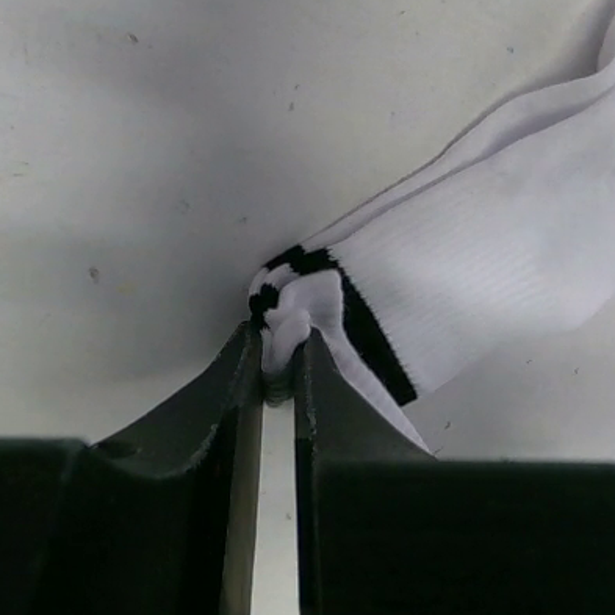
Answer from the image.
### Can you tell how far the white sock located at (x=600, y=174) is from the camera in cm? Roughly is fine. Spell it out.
seventeen centimetres

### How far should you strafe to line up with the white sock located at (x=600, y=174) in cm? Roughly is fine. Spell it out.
nine centimetres to the right

